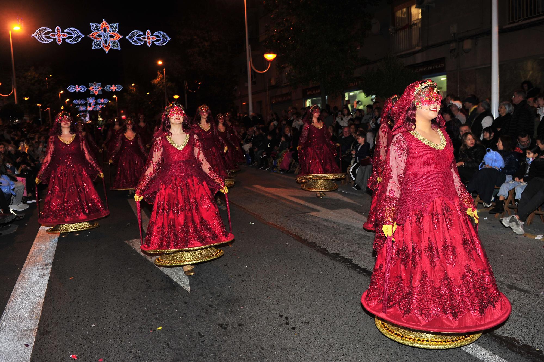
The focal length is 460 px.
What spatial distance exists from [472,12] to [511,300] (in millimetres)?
14820

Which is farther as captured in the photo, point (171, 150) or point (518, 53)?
point (518, 53)

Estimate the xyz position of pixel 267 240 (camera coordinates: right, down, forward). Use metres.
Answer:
(-0.07, 0.92, 7.11)

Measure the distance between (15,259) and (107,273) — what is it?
196 centimetres

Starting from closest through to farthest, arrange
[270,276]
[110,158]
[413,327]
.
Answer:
[413,327] → [270,276] → [110,158]

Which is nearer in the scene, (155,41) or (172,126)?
(172,126)

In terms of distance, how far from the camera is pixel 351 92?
25203 mm

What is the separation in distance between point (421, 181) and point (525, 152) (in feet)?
18.7

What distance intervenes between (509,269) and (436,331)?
2.55 metres

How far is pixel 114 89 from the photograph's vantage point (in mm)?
56750

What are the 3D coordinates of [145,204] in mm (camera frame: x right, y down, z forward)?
(-3052, 564, 10969)

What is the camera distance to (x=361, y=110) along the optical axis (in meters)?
16.9

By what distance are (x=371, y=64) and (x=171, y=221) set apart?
19.2m

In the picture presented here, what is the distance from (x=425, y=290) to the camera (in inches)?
137

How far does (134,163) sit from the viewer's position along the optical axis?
12.2 m

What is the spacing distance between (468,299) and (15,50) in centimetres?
4140

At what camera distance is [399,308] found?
357cm

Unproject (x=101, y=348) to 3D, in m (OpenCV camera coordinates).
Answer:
(-1.46, 1.43, 3.89)

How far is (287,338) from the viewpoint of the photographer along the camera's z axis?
393cm

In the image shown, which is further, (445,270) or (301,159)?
(301,159)

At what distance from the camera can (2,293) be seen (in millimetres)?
5383

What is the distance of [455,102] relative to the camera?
1220 centimetres

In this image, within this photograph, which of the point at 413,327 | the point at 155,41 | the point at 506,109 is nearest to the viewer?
the point at 413,327
